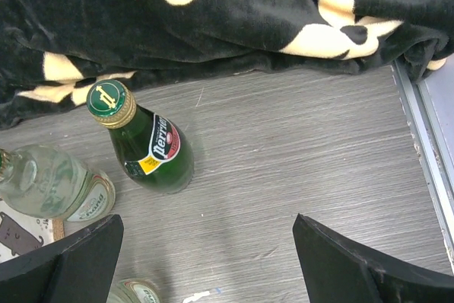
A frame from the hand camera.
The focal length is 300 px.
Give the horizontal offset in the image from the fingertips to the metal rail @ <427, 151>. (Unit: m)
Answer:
Best guess: 0.254 metres right.
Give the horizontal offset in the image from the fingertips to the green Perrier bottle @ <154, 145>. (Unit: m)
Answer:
Best guess: 0.041 metres left.
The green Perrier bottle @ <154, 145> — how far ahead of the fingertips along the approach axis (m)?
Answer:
Roughly 0.091 metres ahead of the tips.
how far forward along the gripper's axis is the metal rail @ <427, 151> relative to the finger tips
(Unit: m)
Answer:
The metal rail @ <427, 151> is 0.169 metres ahead.
